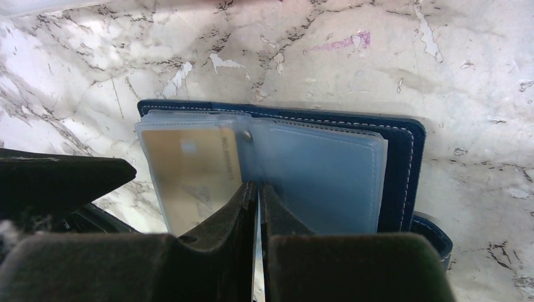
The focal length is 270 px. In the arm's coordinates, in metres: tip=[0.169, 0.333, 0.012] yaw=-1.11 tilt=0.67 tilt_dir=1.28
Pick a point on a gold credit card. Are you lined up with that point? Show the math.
Gold credit card: at (193, 160)
Where the gripper would land if lowered straight down: (264, 182)
Error right in the picture ~ -0.032 m
Error up in the picture ~ 0.014 m
Picture right, in the arm's axes = (cos(yaw), sin(yaw)) = (cos(-1.11), sin(-1.11)) = (0.445, -0.896)
Picture up, in the arm's axes = (-sin(yaw), cos(yaw)) = (0.896, 0.445)
Move = error right * picture right + error up * picture up = -0.032 * (0.445, -0.896) + 0.014 * (0.896, 0.445) = (-0.002, 0.035) m
Goal = tip + move = (0.169, 0.333) + (-0.002, 0.035) = (0.167, 0.368) m
Distance to move = sqrt((-0.002)**2 + 0.035**2) = 0.035 m
Lined up (within 0.02 m)? 0.035 >= 0.02, so no
